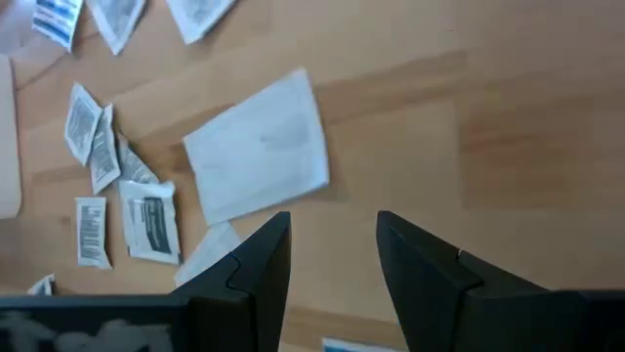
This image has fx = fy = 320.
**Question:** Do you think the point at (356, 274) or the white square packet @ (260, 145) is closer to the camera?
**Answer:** the point at (356, 274)

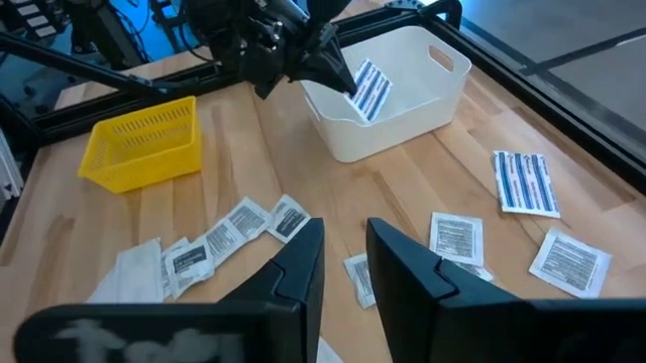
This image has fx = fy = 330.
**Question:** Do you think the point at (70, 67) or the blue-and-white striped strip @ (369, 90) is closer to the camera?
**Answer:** the blue-and-white striped strip @ (369, 90)

